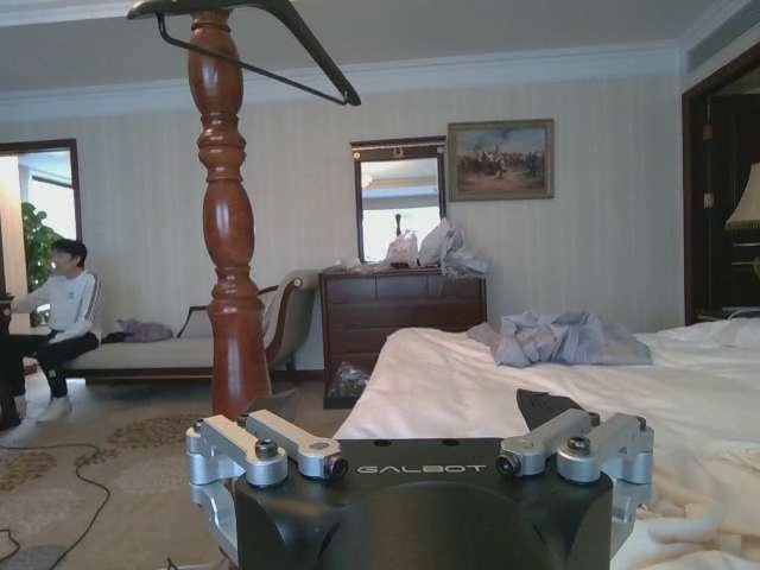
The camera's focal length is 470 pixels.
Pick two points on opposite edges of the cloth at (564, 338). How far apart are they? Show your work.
Actual size ~ 45.3 cm
Edges: (479, 341), (634, 337)
Apparent size = sqrt((634 - 479)**2 + (341 - 337)**2) = 155 px
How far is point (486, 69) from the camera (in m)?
3.656
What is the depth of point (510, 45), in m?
3.488
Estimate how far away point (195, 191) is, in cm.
388.9
